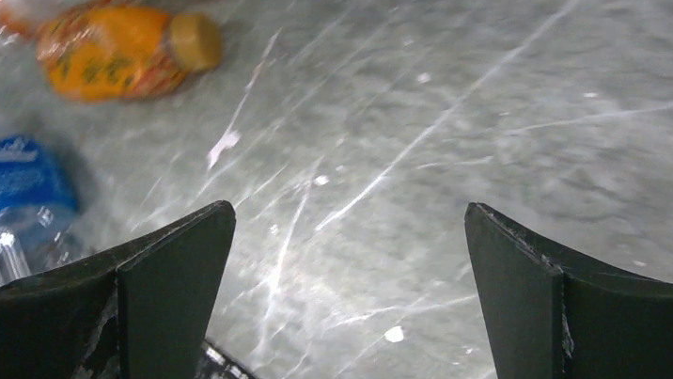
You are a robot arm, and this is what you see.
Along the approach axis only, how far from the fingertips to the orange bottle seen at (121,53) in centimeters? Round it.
Approx. 15cm.
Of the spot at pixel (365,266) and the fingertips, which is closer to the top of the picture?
The fingertips are closer to the top edge than the spot at pixel (365,266).
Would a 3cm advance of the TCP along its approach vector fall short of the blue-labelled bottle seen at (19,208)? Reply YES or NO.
YES
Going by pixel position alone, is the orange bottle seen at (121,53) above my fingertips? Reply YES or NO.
YES.
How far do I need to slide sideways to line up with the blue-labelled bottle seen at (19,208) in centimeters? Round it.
Estimate: 24cm to the left.
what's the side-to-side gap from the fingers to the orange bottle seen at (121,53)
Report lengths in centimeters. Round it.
Close to 16cm to the left.
